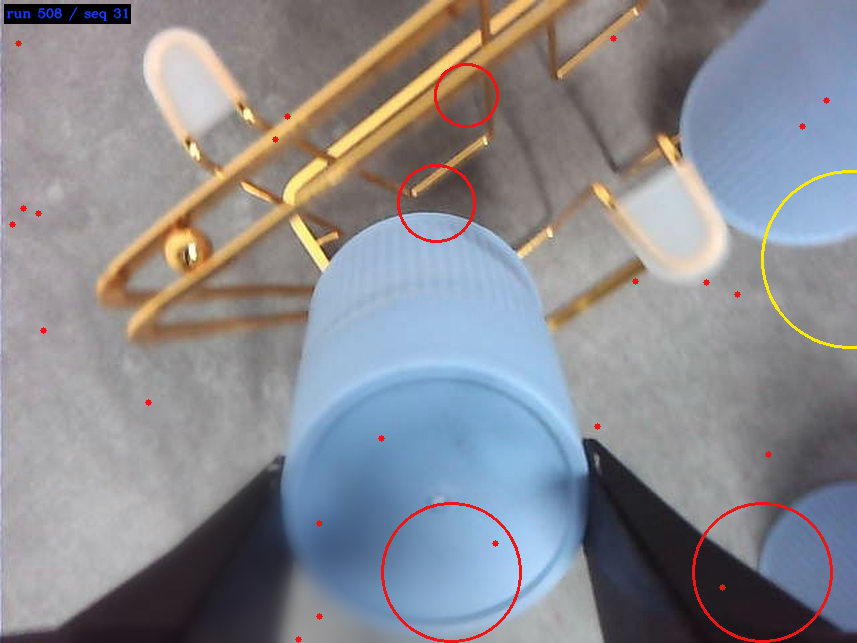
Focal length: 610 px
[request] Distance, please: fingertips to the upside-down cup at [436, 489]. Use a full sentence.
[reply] The straight-line distance between the gripper tips and the upside-down cup at [436, 489] is 1.5 centimetres.
